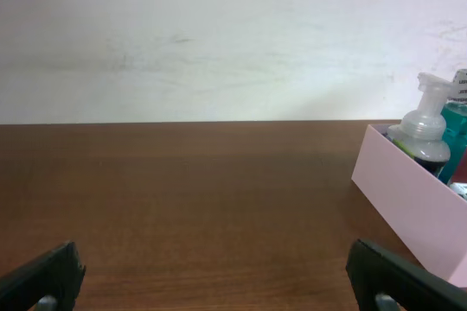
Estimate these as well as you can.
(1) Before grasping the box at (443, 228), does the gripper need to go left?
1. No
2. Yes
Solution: 1.
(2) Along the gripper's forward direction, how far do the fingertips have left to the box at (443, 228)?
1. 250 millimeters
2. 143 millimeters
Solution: 2.
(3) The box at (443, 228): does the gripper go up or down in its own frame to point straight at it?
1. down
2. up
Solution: 1.
